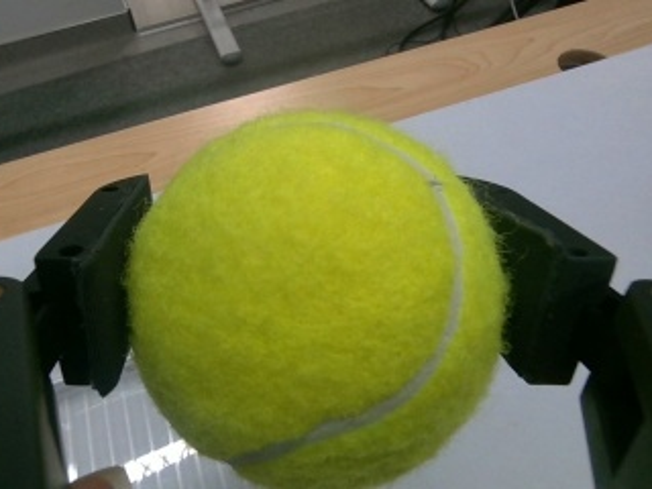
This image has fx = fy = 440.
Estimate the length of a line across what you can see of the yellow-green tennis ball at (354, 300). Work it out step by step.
Real span ≈ 6.8 cm
Endpoints: (128, 294), (501, 305)
Apparent span = √((501 − 128)² + (305 − 294)²) = 373 px
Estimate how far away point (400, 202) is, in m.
0.074
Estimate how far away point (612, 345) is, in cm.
7.4
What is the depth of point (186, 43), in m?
1.550
